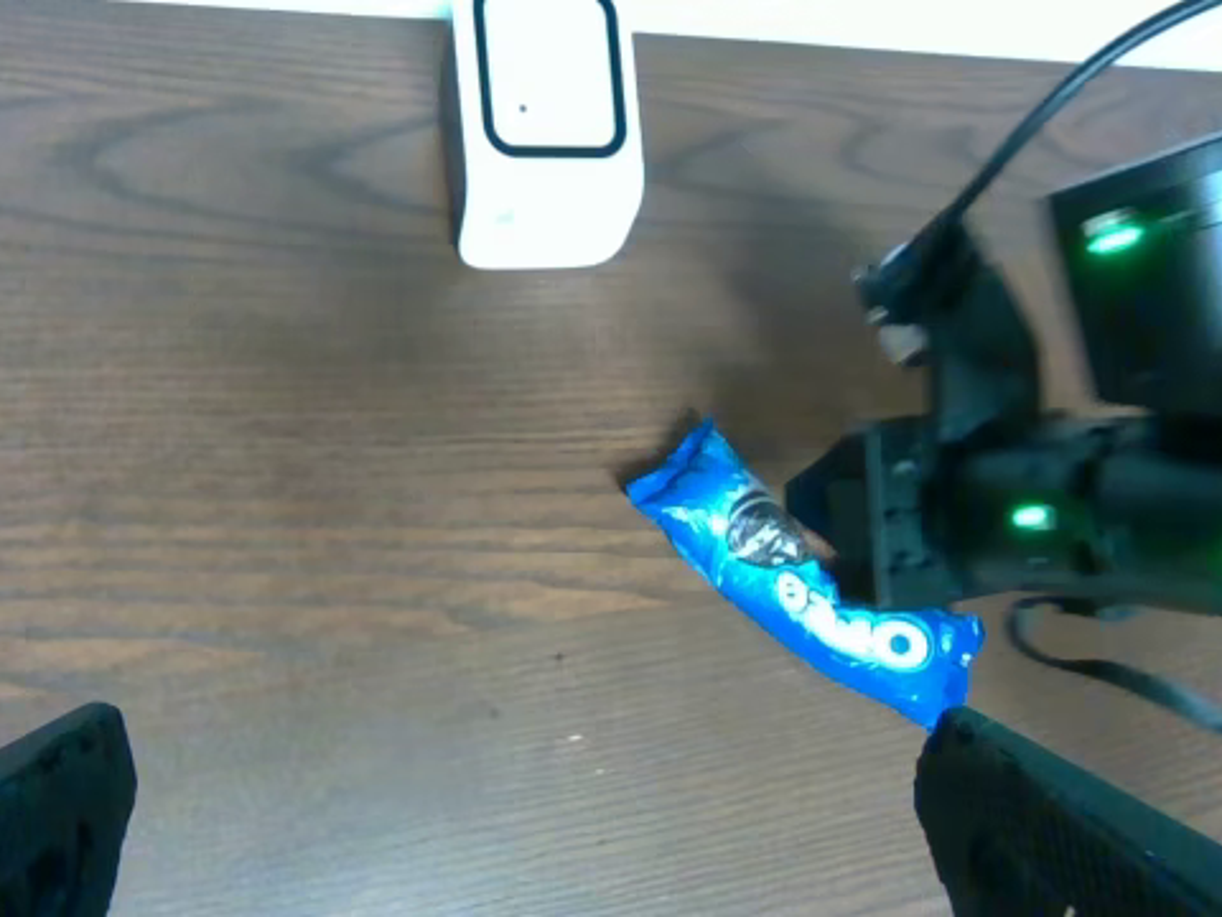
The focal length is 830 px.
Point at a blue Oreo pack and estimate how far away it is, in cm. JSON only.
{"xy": [897, 653], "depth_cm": 38.1}
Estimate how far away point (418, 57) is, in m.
0.47
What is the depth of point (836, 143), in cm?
52.3
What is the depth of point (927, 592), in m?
0.28
